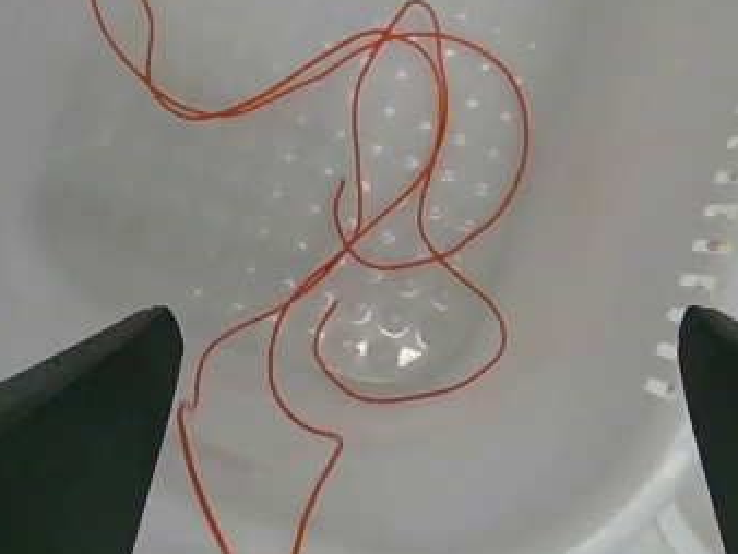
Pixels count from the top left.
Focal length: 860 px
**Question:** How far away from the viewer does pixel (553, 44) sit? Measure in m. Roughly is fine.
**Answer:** 0.39 metres

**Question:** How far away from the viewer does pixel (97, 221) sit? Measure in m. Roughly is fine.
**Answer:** 0.38 metres

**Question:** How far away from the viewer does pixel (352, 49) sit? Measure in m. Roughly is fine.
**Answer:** 0.38 metres

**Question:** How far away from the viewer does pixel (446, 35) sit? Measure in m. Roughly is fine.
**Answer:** 0.38 metres

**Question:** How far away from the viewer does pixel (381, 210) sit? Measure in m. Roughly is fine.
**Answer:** 0.39 metres

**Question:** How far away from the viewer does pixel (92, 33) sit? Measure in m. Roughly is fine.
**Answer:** 0.37 metres

